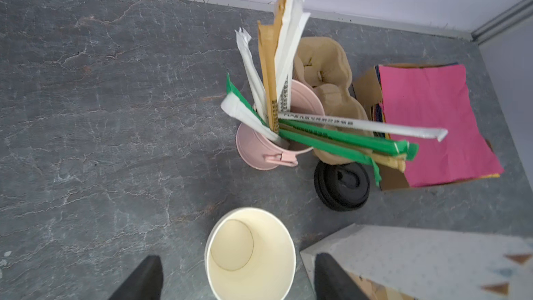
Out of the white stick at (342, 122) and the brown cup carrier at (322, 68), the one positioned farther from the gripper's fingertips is the brown cup carrier.
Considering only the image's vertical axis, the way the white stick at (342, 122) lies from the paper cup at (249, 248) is up.
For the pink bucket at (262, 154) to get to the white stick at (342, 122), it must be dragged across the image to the right.
